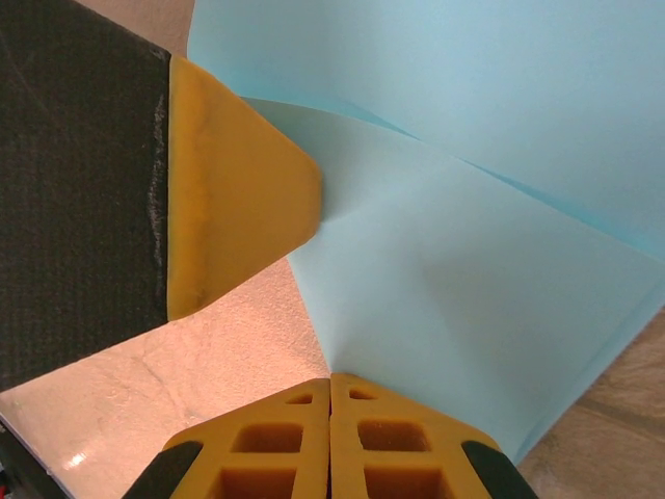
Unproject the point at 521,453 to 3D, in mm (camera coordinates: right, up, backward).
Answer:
(37, -40, -79)

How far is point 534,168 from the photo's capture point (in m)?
0.064

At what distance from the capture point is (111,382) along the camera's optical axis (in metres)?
0.176

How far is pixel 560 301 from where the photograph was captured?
0.067 metres

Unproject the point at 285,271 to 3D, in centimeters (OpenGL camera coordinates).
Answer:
(-1.1, -0.6, -10.0)

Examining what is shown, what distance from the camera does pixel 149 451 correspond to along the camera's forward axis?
174 mm

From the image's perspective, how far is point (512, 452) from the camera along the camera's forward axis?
0.080 metres

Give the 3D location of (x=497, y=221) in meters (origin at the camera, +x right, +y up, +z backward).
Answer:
(0.028, 0.004, -0.070)

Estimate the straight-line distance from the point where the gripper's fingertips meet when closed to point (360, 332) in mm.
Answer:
16

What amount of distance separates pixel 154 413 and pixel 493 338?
140 mm

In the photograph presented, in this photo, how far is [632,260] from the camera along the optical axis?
2.37 inches

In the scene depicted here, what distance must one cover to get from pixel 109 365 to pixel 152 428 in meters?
0.032

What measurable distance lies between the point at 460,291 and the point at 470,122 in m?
0.030

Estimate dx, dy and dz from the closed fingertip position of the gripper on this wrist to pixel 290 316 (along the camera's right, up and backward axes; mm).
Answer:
(-11, 16, -10)

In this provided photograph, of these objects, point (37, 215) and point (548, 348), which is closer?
point (37, 215)

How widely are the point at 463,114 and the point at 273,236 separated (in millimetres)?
38

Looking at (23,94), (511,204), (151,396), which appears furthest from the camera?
(151,396)

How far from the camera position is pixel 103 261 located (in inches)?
1.99

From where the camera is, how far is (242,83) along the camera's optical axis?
9.2cm

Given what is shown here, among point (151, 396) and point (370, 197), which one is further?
point (151, 396)

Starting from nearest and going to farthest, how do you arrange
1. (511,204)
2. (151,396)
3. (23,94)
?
(23,94) → (511,204) → (151,396)

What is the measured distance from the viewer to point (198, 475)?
5.6cm

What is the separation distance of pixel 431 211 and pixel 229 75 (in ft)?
0.184

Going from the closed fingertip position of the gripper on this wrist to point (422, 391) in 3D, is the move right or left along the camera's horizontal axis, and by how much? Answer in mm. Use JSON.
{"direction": "right", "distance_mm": 19}

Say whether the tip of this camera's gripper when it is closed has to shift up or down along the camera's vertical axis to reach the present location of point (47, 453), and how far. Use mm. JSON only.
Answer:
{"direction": "down", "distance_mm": 101}

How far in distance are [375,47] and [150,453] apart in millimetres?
182

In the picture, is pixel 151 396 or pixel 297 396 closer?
pixel 297 396
